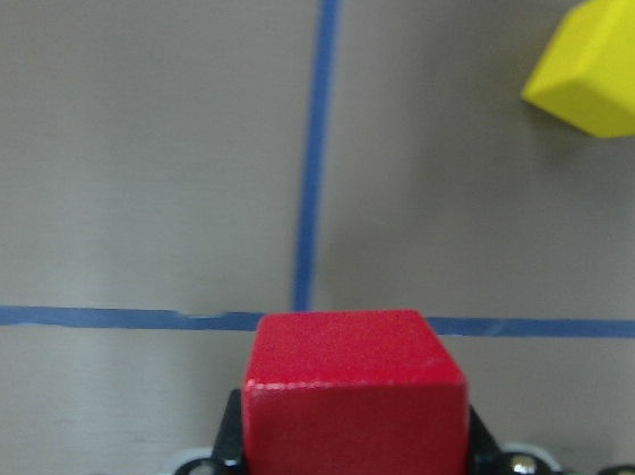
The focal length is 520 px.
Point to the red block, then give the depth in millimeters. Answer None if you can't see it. (354, 398), 114 millimeters
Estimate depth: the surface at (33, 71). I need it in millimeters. 249
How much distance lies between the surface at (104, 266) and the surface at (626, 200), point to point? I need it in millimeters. 275
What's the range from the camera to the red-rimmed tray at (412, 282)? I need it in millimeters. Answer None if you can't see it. None
